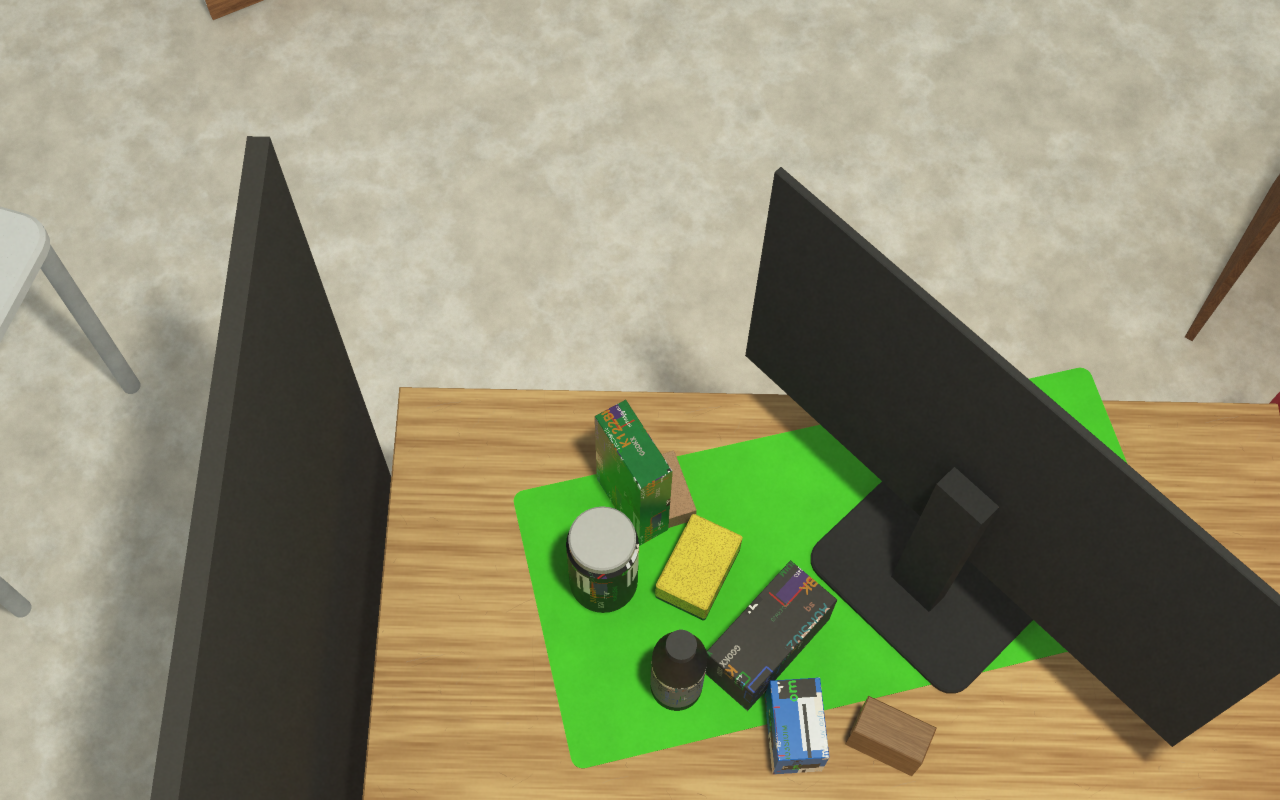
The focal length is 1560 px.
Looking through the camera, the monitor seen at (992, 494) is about 4.7 ft away.
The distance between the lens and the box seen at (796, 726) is 5.1 ft.
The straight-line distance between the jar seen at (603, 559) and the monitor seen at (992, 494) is 1.3 ft.
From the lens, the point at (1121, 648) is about 4.7 ft away.
